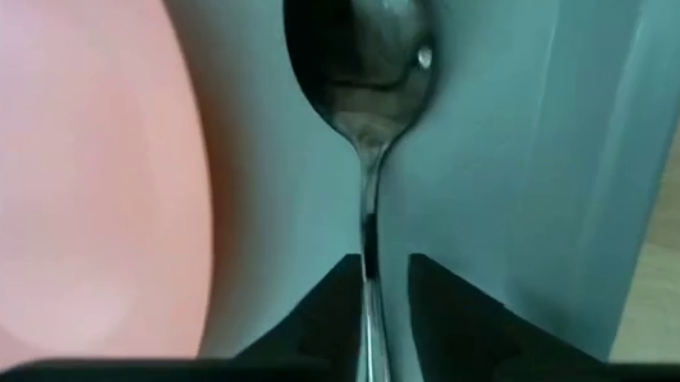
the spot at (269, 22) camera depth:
4 inches.
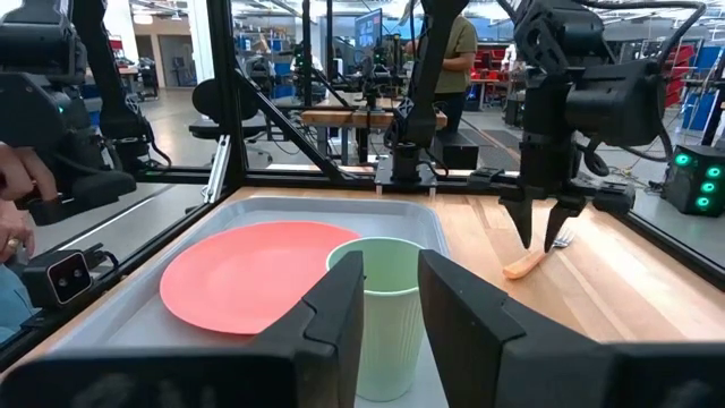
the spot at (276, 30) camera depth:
169 inches.
